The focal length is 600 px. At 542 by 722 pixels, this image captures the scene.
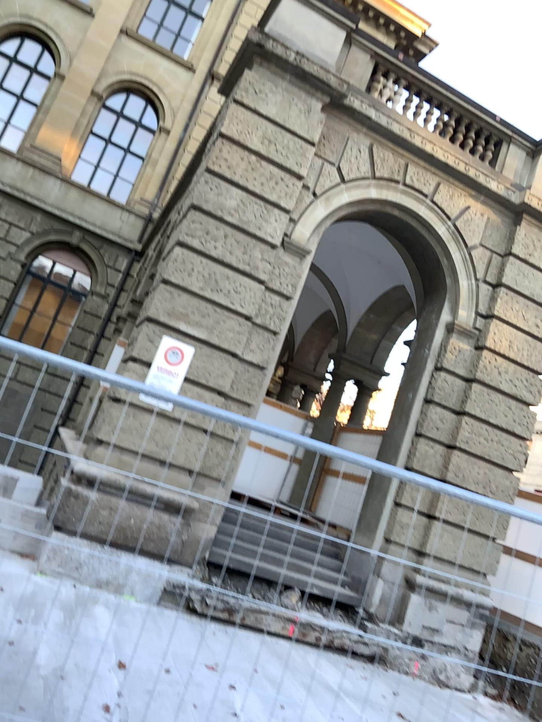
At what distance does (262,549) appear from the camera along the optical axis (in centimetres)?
222

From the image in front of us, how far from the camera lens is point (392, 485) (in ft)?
7.64

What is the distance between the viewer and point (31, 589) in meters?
2.07

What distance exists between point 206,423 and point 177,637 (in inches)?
30.4

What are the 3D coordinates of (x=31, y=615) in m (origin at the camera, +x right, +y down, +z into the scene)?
(-0.82, 0.90, 2.08)

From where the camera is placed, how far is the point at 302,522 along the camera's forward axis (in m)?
2.28

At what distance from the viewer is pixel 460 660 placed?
2.25 metres

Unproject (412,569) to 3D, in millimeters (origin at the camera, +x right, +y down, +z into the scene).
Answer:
(536, 817, 2279)

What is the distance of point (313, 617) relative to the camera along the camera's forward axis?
2.20 metres

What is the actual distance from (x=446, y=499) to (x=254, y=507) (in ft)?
2.45

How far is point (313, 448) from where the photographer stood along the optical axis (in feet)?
7.41

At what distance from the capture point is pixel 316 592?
223cm

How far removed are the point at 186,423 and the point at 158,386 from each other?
6.9 inches

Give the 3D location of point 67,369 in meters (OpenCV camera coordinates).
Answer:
(-0.74, 0.06, 2.22)

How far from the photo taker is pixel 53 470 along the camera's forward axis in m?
2.17

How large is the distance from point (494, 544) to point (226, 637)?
1089 millimetres
